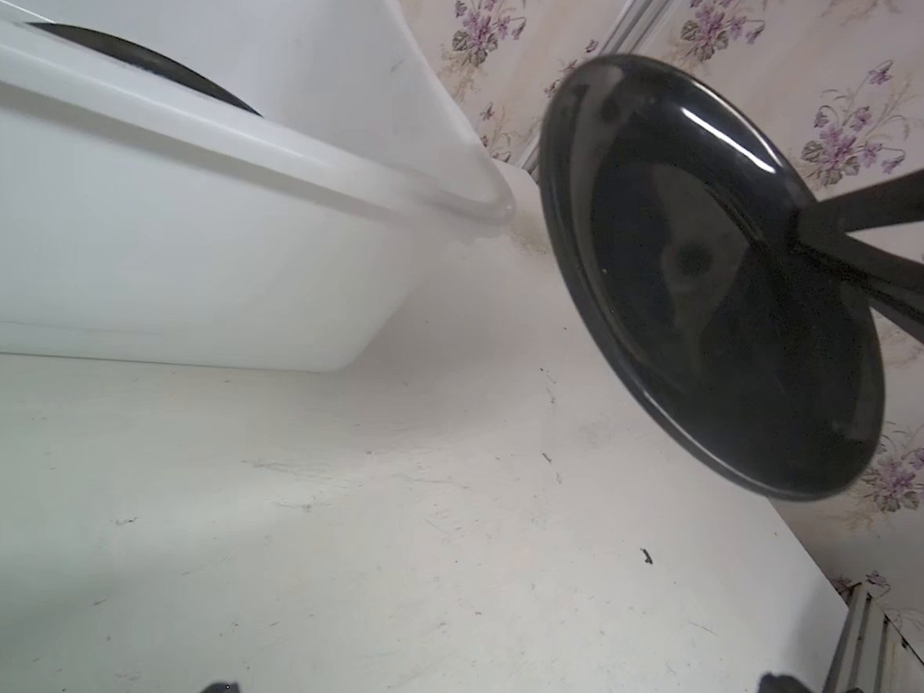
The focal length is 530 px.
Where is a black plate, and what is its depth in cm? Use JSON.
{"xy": [751, 300], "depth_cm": 21.3}
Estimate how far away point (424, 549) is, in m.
0.30
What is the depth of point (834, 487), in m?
0.18
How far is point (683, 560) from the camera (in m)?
0.45
